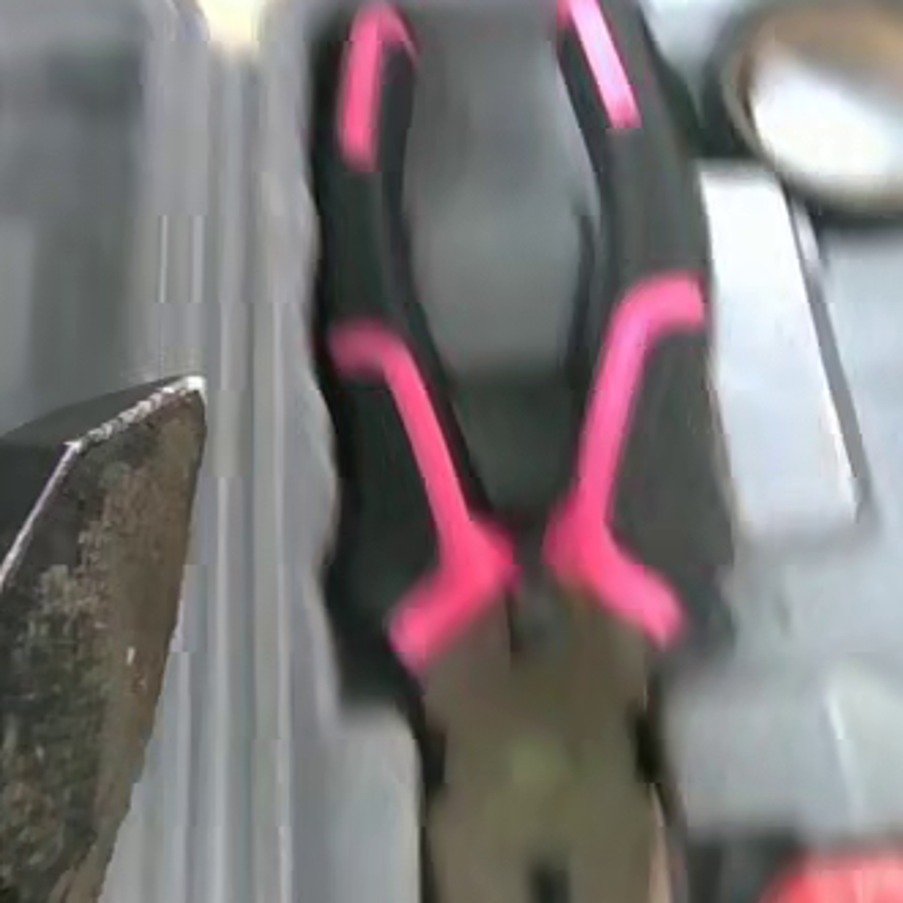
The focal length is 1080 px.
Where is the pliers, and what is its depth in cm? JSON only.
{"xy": [533, 544], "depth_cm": 13.2}
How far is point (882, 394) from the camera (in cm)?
15.1
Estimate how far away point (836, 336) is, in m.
0.15
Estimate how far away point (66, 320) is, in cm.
15.8
